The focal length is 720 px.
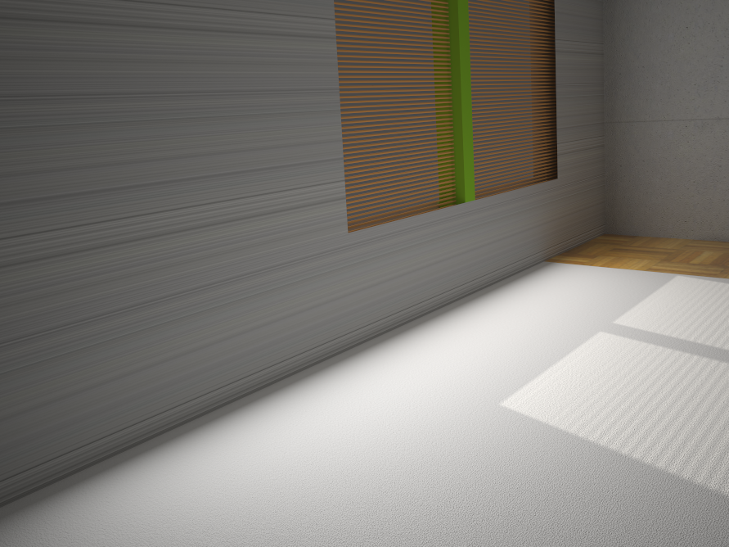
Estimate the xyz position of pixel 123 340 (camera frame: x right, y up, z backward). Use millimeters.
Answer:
(-990, -272, -3012)

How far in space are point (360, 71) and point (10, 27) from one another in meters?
2.05

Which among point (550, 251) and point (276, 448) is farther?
point (550, 251)

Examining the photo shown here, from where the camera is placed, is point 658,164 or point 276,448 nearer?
point 276,448

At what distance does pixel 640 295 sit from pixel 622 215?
226 cm

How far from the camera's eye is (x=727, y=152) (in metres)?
6.26

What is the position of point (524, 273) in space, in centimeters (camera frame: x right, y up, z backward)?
(126, 1, -572)

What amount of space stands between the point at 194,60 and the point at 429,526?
212cm

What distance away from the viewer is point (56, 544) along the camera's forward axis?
2441 millimetres

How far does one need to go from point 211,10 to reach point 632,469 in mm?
2556

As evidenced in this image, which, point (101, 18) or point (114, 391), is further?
point (114, 391)

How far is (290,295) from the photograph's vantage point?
3745mm

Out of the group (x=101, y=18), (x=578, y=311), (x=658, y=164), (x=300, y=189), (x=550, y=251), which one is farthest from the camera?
(x=658, y=164)

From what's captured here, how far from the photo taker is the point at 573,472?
8.83ft

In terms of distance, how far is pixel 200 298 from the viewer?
3294 mm

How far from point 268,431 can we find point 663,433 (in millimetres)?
1626

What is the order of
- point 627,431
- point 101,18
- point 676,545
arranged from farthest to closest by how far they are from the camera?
point 627,431, point 101,18, point 676,545

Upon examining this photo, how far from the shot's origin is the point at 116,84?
9.34 ft

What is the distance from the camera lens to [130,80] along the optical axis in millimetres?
2893

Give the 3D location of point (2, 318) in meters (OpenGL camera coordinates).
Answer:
(-1.29, -0.16, -2.61)

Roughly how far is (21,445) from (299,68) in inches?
83.2

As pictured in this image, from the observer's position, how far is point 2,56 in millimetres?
2495

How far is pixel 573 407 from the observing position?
127 inches
